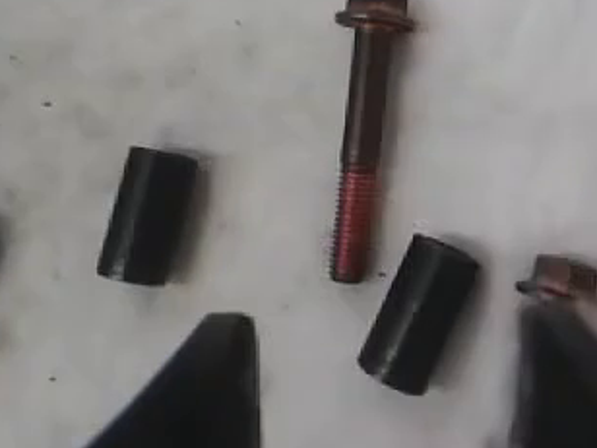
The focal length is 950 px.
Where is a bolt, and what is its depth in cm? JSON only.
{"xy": [367, 130], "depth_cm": 23.4}
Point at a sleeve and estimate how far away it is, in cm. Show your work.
Location: (419, 309)
Edge pixels: (389, 386), (453, 244)
Size in pixels = sqrt((453 - 389)^2 + (386 - 244)^2) = 156 px
True size: about 3.5 cm
Depth = focal length * true size / size in pixels = 950 * 3.5 / 156 = 21.3 cm
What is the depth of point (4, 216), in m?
0.26
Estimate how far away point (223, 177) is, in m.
0.25
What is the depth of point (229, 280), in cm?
24.4
